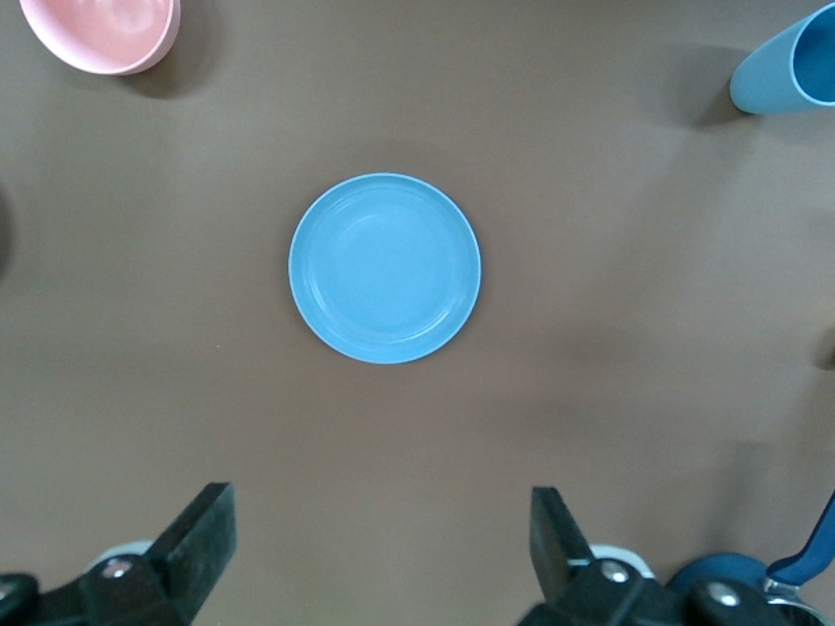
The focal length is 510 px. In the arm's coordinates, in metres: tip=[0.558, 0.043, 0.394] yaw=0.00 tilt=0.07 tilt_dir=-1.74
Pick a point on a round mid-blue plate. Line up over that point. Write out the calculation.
Round mid-blue plate: at (384, 251)
Going straight down, the gripper lands at: (411, 303)
Error right in the image: about -0.029 m
Error up in the image: about 0.056 m
Image right, in the arm's axes = (cos(yaw), sin(yaw)) = (cos(0.00), sin(0.00)) = (1.000, 0.000)
Image up, in the arm's axes = (-sin(yaw), cos(yaw)) = (0.000, 1.000)
Move = error right * image right + error up * image up = -0.029 * (1.000, 0.000) + 0.056 * (0.000, 1.000) = (-0.029, 0.056) m
Target = tip + move = (0.558, 0.043) + (-0.029, 0.056) = (0.529, 0.099) m
Distance to move = sqrt((-0.029)^2 + 0.056^2) = 0.063 m
Lined up already (within 0.02 m)? 0.063 >= 0.02, so no
